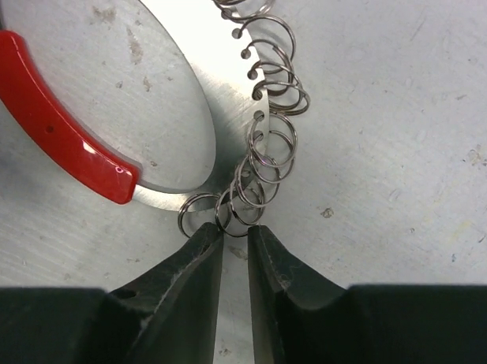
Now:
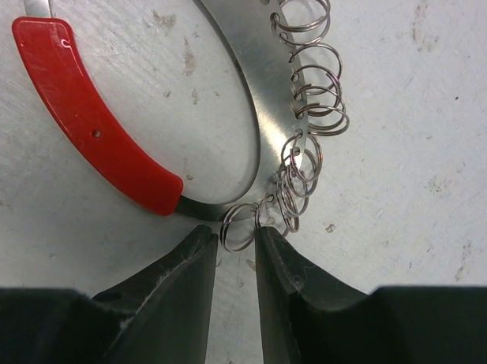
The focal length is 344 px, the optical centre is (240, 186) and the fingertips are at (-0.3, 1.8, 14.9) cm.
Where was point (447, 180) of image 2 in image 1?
out of view
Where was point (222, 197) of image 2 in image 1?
[192, 181]
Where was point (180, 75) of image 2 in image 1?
[129, 64]
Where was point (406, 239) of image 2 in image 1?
[442, 226]
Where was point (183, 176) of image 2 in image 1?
[147, 163]
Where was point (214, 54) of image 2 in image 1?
[159, 39]
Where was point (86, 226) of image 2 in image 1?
[66, 212]
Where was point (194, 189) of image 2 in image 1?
[160, 175]
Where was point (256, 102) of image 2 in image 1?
[204, 86]
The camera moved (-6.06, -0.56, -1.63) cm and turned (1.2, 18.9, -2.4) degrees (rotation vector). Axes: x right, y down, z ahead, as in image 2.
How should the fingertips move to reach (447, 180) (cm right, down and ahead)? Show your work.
Same point in image 1: out of view, so can't triangulate
Depth ≈ 20.5 cm
Right of the camera ≈ 12.5 cm
Down from the camera ≈ -0.4 cm
From the fingertips = (right, down, depth) − fingertips = (12.5, -0.4, 20.5) − (-0.3, 1.8, 14.9) = (12.8, -2.2, 5.6) cm
Would closing now pinch that exact spot? no
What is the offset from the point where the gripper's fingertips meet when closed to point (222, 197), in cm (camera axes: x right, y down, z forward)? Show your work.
Same point in image 1: (192, 181)
Lens distortion: small
With the camera's turn undone = (192, 181) rotated by (-1.2, -18.9, 2.4) degrees = (66, 183)
Shift in x = 66 − 222 = -156 px
Pixels from centre = 66 − 240 = -174 px
Depth = (focal length × move right − pixels from centre × move ahead) / shift = (344 × (-6.06) − (-174) × (-1.63)) / (-156) = (-2084.64 − 283.62) / (-156) = -2368.26 / (-156) = 15.2 cm
Right of the camera = (x − centre x) × depth / focal length = (222 − 240) × 15.2 / 344 = -0.8 cm
Down from the camera = (y − centre y) × depth / focal length = (197 − 186) × 15.2 / 344 = 0.5 cm
From the fingertips = (right, down, depth) − fingertips = (-0.8, 0.5, 15.2) − (-0.3, 1.8, 14.9) = (-0.5, -1.3, 0.3) cm
Would closing now pinch that exact spot? maybe
